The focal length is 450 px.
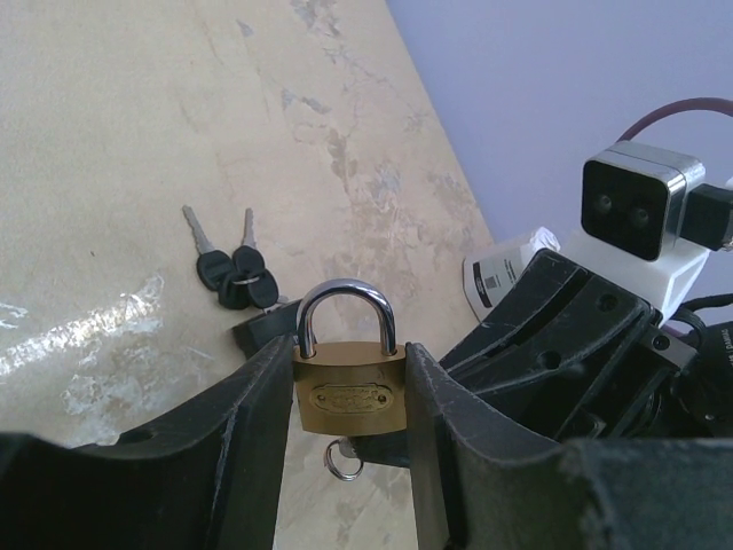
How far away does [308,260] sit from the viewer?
38.7 cm

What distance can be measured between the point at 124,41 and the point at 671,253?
0.36m

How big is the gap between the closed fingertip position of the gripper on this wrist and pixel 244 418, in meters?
0.07

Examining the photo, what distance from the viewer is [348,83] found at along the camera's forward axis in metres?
0.52

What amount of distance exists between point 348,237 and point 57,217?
24.4 cm

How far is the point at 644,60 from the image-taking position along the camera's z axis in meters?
0.58

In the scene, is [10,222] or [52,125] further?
[52,125]

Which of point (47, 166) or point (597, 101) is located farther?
point (597, 101)

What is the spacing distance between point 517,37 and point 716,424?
609mm

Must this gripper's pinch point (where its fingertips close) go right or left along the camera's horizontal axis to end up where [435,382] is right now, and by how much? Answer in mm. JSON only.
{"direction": "right", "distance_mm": 23}

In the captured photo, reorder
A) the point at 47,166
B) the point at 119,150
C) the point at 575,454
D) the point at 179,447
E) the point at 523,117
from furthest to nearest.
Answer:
the point at 523,117
the point at 119,150
the point at 47,166
the point at 179,447
the point at 575,454

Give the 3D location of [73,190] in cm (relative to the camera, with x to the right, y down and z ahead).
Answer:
(-17.6, -5.1, 25.8)

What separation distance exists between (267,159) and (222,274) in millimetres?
127

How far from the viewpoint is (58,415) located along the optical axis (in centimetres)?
22.1

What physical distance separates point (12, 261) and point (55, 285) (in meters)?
0.02

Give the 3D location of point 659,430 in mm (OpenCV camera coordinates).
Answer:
(152, 81, 235)

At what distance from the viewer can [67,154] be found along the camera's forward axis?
261 mm

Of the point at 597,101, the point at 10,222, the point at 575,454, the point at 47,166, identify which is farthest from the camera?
the point at 597,101

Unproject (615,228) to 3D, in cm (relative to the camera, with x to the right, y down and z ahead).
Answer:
(11.0, -2.3, 20.2)

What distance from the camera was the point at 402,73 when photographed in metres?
0.64

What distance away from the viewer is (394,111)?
0.59 metres

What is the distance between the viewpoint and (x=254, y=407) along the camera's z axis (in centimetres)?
9.0

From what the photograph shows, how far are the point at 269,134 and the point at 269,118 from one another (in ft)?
0.06

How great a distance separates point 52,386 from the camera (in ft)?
0.73

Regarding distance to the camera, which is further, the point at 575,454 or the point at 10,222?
the point at 10,222

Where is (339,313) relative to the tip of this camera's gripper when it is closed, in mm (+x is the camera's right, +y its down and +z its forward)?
(-22, 6, 249)

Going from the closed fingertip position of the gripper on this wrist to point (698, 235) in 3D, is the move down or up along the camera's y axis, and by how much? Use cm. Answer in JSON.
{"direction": "up", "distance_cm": 4.2}
